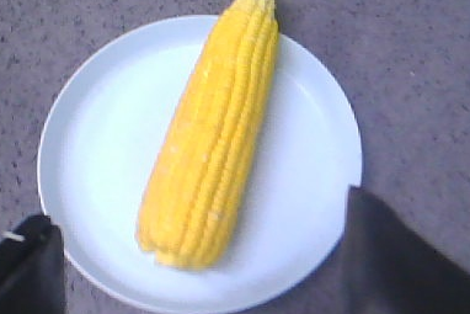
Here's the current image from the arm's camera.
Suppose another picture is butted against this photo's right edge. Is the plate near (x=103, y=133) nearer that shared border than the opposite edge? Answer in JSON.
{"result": "no"}

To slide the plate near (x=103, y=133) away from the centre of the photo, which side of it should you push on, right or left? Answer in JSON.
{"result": "right"}

